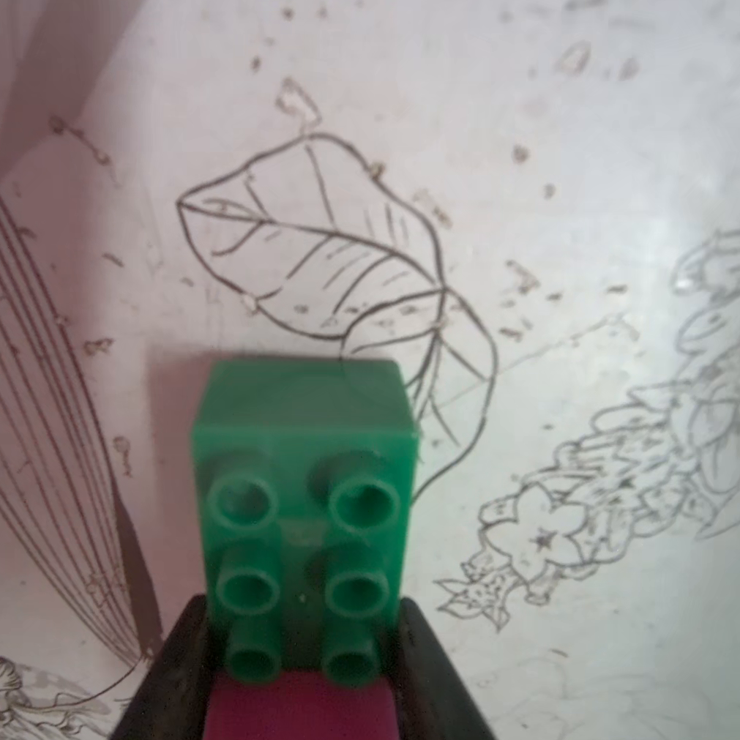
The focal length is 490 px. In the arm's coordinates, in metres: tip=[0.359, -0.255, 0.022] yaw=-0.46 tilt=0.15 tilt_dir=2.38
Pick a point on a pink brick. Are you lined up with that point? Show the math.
Pink brick: at (299, 730)
Going straight down, the gripper lands at: (305, 626)
Error right in the image ≈ 0.001 m
Error up in the image ≈ -0.003 m
Image right, in the arm's axes = (cos(yaw), sin(yaw)) = (cos(-0.46), sin(-0.46)) = (0.896, -0.444)
Image up, in the arm's axes = (-sin(yaw), cos(yaw)) = (0.444, 0.896)
Move = error right · image right + error up · image up = 0.001 · (0.896, -0.444) + (-0.003) · (0.444, 0.896) = (0.000, -0.003) m
Target = tip + move = (0.359, -0.255) + (0.000, -0.003) = (0.359, -0.258) m
Distance to move = √(0.000² + (-0.003)²) = 0.003 m
Lined up (within 0.02 m)? 0.003 < 0.02, so yes
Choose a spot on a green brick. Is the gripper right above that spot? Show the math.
Green brick: at (304, 496)
Going straight down, the gripper lands at: (305, 626)
Error right in the image ≈ 0.001 m
Error up in the image ≈ 0.035 m
Image right, in the arm's axes = (cos(yaw), sin(yaw)) = (cos(-0.46), sin(-0.46)) = (0.896, -0.444)
Image up, in the arm's axes = (-sin(yaw), cos(yaw)) = (0.444, 0.896)
Move = error right · image right + error up · image up = 0.001 · (0.896, -0.444) + 0.035 · (0.444, 0.896) = (0.016, 0.031) m
Target = tip + move = (0.359, -0.255) + (0.016, 0.031) = (0.375, -0.224) m
Distance to move = √(0.016² + 0.031²) = 0.035 m
Lined up (within 0.02 m)? 0.035 ≥ 0.02, so no
